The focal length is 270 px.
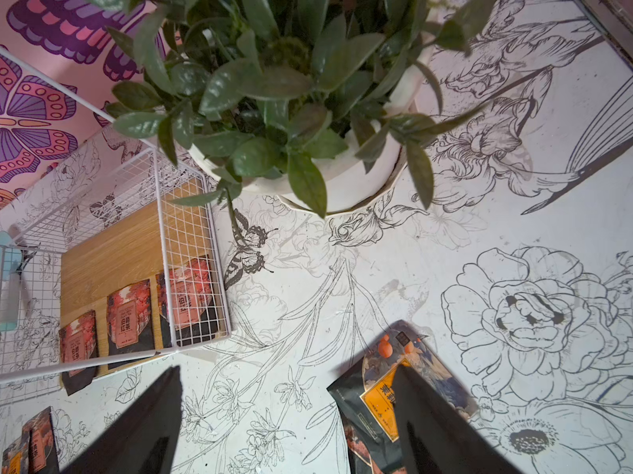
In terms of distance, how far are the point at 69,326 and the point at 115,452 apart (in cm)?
45.6

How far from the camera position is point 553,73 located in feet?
0.793

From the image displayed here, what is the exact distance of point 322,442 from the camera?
0.252 m

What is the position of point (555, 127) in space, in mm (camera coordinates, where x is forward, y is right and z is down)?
(236, 189, -82)

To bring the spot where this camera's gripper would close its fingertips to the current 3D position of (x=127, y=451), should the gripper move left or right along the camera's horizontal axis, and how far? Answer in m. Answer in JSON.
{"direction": "left", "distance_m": 0.036}

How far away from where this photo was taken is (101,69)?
0.373 metres

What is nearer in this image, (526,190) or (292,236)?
(526,190)

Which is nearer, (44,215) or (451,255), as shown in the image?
(451,255)

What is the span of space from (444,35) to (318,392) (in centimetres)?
26.4

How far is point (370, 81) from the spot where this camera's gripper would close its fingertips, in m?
0.113

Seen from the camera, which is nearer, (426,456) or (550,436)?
(426,456)

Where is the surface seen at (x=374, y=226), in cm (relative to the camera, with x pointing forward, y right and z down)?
(26.7, 5.4, -1.0)

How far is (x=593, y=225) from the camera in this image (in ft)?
0.723

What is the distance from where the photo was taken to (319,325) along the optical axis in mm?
268

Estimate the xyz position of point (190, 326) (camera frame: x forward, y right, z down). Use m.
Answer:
(0.293, -0.145, 0.095)

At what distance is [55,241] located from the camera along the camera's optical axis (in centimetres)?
42.0

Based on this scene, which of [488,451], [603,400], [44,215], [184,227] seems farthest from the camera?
[44,215]

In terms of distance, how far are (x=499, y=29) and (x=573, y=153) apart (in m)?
0.123

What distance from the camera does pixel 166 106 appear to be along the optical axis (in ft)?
0.378

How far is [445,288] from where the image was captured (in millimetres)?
242

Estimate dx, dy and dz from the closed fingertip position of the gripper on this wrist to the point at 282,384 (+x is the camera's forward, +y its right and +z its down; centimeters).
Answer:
(17.4, -2.6, 9.0)

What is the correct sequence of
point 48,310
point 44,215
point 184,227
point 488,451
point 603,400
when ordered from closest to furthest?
point 488,451 → point 603,400 → point 184,227 → point 48,310 → point 44,215

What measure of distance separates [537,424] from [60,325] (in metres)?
0.578

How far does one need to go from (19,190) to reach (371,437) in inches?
30.75

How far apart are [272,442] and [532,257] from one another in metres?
0.277

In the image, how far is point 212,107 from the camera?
0.098 metres

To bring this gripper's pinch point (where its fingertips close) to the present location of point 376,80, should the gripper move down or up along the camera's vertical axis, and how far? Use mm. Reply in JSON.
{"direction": "up", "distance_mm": 108}
